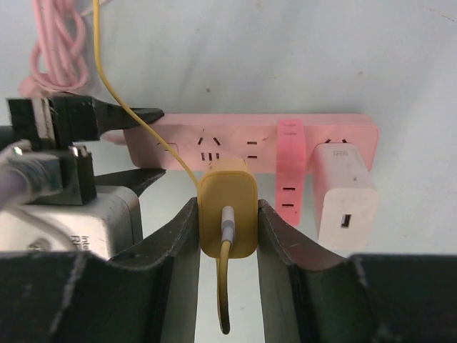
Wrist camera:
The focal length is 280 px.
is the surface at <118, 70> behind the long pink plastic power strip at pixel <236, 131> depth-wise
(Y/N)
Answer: Y.
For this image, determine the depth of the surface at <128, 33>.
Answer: 27.2 centimetres.
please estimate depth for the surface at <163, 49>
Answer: 26.7 centimetres.
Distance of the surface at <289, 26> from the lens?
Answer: 24.4 centimetres.
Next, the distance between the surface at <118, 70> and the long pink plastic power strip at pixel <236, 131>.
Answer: 14.7 centimetres.
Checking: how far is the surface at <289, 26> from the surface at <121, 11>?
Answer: 16.5 centimetres.
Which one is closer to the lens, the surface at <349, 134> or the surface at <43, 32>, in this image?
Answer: The surface at <349, 134>.
